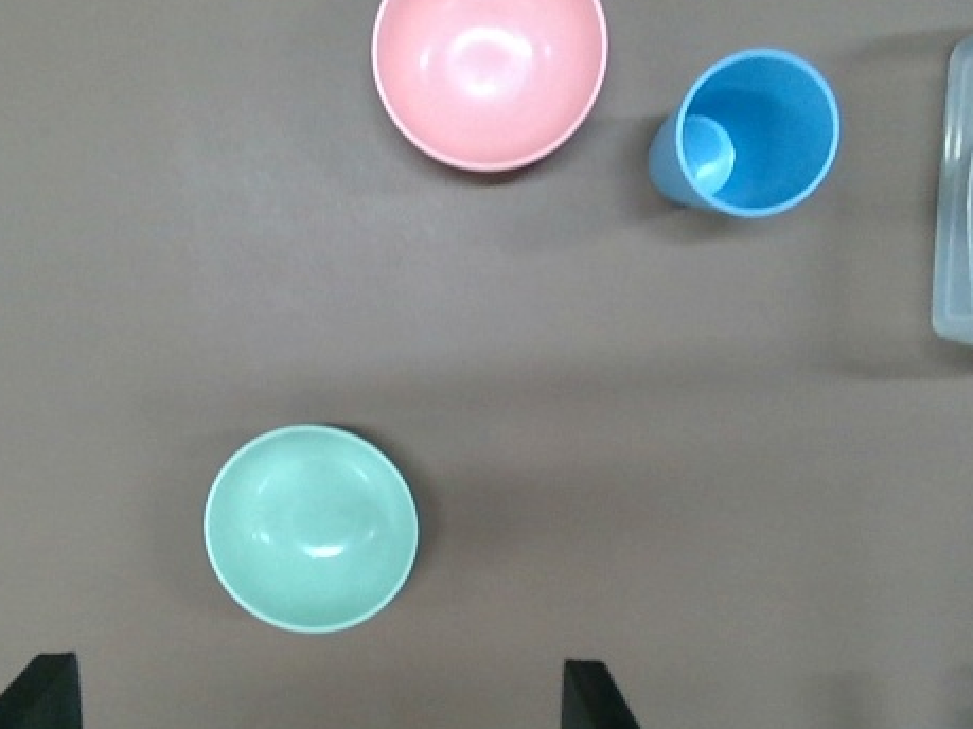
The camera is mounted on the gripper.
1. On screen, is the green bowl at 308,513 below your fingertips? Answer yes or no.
no
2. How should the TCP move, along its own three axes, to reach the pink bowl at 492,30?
right by 8.2 centimetres; up by 23.3 centimetres; forward by 37.0 centimetres
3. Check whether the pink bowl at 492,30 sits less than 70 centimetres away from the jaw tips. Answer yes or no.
yes
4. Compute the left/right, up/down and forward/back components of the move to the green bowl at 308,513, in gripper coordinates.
left by 3.6 centimetres; down by 7.9 centimetres; forward by 39.3 centimetres
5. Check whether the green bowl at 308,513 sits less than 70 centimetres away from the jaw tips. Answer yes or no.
yes
